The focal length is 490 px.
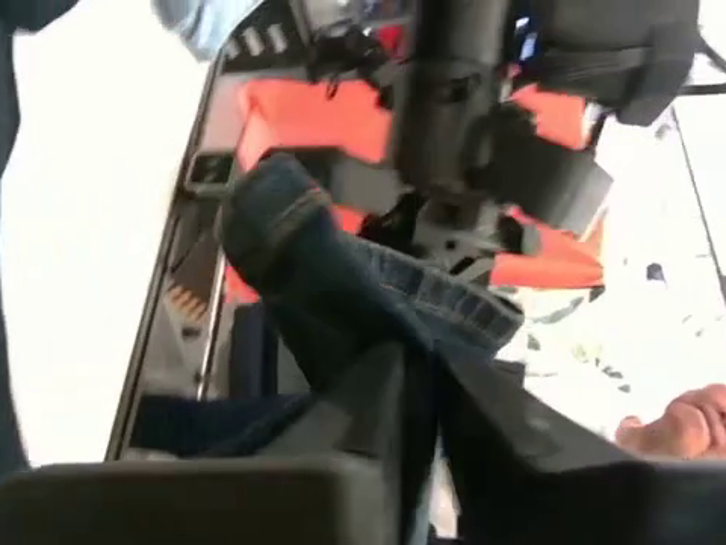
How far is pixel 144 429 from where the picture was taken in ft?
1.315

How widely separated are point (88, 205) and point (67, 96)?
0.073 meters

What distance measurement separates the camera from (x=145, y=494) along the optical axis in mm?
36

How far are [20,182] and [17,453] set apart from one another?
156 millimetres

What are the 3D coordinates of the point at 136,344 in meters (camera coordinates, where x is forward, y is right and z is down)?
(0.400, -0.184, 0.058)

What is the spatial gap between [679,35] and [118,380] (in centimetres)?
41.2

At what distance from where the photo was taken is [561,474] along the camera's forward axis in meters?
0.047

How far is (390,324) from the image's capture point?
0.326ft

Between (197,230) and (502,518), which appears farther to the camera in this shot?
(197,230)

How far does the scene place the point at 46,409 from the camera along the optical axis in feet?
1.002

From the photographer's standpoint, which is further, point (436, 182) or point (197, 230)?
point (197, 230)

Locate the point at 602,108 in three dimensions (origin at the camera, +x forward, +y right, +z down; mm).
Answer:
(244, 121, -83)

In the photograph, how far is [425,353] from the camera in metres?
0.099

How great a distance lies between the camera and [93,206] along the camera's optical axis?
0.352m

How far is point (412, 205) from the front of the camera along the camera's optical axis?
0.748ft

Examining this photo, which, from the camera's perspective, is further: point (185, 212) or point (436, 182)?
point (185, 212)

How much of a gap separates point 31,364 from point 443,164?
0.879 feet

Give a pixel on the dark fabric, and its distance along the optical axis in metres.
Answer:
[338,280], 0.099 metres
